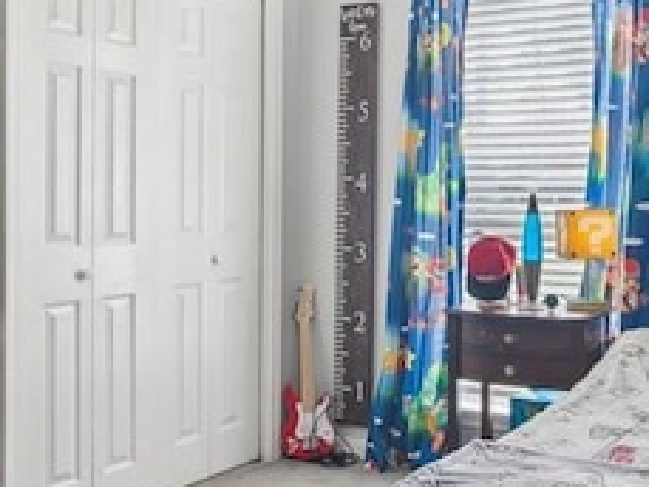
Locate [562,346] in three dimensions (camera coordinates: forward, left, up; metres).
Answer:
(3.49, -0.83, -0.36)

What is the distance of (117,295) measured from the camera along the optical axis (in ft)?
12.3

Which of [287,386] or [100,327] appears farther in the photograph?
[287,386]

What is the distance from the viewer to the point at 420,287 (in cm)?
413

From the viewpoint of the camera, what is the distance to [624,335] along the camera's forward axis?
10.8ft

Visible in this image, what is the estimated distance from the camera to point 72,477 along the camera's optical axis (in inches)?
140

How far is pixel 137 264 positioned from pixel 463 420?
1.43 metres

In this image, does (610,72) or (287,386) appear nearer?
(610,72)

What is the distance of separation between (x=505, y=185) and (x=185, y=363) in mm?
1439

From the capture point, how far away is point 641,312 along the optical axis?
3615mm

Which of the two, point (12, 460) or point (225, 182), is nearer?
point (12, 460)

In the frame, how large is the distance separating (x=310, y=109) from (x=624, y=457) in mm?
2615

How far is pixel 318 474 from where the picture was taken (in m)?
4.22

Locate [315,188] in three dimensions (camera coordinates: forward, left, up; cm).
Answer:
(454, 3, 24)

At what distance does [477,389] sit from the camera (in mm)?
4147

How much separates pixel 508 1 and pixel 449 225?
0.93 meters

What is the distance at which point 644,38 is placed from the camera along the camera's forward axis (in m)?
3.61

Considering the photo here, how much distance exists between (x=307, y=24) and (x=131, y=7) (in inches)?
40.0

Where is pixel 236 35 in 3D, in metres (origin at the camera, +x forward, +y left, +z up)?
(4.25, 0.35, 0.85)

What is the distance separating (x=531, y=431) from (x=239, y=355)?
2044mm

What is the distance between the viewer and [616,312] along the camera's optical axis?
3.67 metres
